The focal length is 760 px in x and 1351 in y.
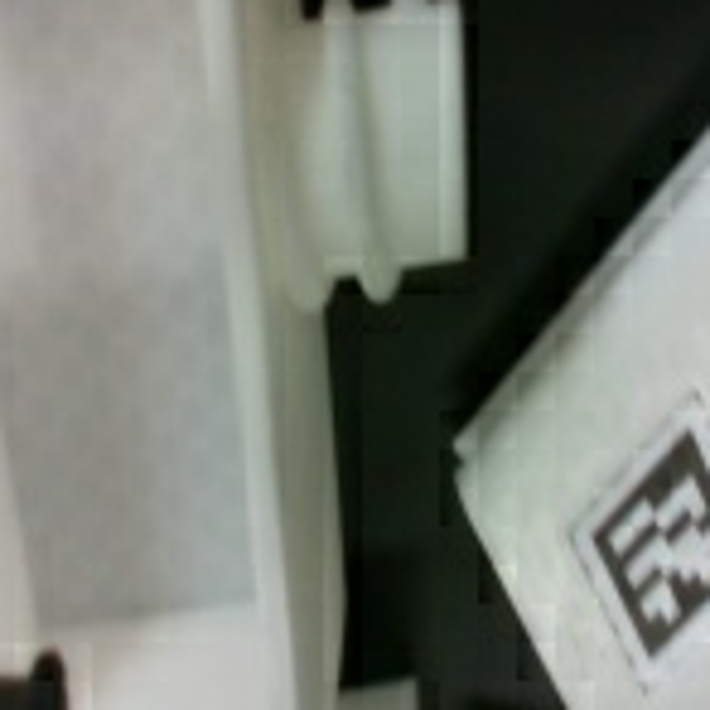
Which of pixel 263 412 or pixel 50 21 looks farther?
pixel 50 21

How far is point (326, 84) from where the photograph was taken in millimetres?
98

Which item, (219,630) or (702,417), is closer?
(702,417)

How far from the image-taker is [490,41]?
12.9 cm

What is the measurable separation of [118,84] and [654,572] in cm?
10.8

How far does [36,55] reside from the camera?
0.135 m

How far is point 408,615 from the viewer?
157 mm

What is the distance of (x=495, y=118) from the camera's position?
0.132 metres

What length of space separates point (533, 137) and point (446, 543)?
0.049 m

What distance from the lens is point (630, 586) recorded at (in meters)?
0.139

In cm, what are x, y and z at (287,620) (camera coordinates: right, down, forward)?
(-0.9, 2.0, 10.3)

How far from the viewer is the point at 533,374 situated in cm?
13.5

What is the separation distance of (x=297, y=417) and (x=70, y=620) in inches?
2.83

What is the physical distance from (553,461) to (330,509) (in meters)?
0.041

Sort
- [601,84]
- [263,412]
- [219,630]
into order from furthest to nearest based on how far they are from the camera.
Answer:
[219,630] → [601,84] → [263,412]

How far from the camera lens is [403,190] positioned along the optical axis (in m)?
0.101

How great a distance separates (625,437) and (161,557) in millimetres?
91

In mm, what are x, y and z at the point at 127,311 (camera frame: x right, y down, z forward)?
(-42, -5, 145)

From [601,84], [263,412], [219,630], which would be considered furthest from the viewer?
[219,630]

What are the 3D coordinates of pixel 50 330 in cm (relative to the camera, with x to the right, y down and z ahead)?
(-5.6, -0.3, 14.6)

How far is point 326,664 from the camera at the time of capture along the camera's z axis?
0.425 feet

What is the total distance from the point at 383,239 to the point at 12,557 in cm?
8.9
